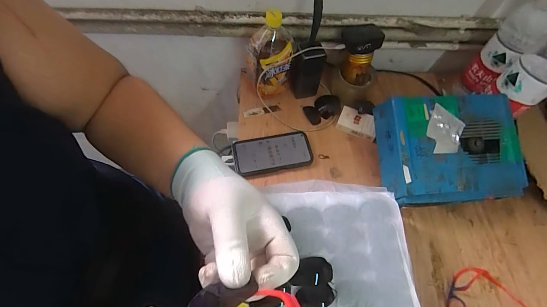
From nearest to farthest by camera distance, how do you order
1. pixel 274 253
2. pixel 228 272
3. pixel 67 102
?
1. pixel 228 272
2. pixel 274 253
3. pixel 67 102

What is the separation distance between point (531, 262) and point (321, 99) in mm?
524

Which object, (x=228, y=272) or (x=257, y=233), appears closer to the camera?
(x=228, y=272)

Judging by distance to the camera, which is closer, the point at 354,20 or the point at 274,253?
the point at 274,253

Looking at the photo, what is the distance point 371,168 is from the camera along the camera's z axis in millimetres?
618

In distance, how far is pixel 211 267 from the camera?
21.7cm

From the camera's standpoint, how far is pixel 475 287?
50.0cm

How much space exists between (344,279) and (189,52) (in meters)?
0.635

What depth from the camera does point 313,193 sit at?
1.468 ft

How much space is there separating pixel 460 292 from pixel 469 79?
1.555ft

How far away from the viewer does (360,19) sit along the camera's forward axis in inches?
24.25

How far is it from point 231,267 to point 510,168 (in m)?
0.554

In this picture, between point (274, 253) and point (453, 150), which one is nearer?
point (274, 253)

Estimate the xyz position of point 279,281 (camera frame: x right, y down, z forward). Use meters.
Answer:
(0.005, 0.096, 0.210)

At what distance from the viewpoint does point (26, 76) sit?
235 millimetres

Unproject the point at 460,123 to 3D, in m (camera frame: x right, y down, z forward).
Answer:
(0.343, -0.056, 0.518)

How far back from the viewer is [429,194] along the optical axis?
49.3 cm

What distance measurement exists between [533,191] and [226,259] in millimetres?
699

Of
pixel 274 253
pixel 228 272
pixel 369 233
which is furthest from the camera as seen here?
pixel 369 233

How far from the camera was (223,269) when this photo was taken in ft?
0.643

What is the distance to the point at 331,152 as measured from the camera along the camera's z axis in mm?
637

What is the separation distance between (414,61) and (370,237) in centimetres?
54.5

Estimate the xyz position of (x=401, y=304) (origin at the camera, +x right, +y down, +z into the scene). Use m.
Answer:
(0.170, 0.200, 0.374)
